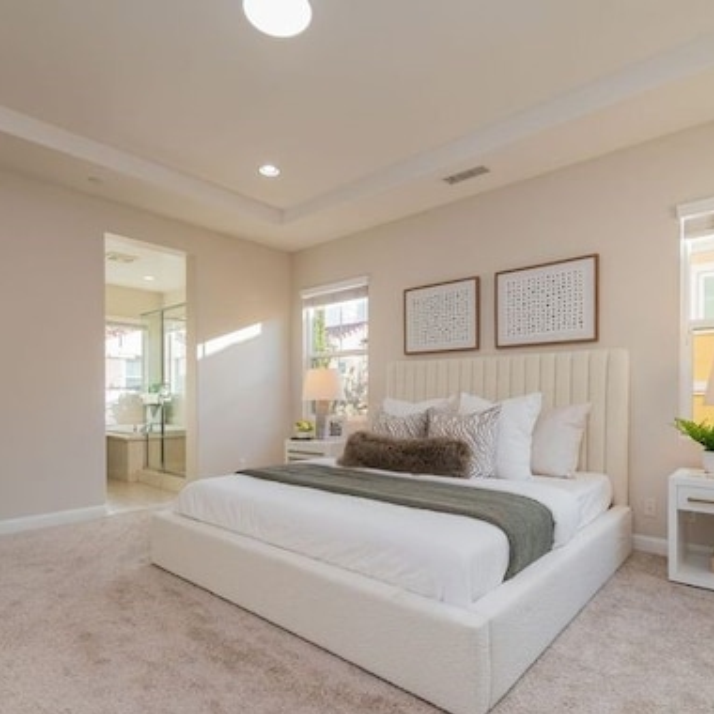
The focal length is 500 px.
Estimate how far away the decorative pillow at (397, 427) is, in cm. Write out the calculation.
Edge pixels: (372, 426), (428, 425)
True size ≈ 37.6 cm
Apparent size = sqrt((428 - 372)^2 + (426 - 425)^2) = 56 px
Distance = focal length * true size / apparent size = 500 * 37.6 / 56 = 335.7 cm
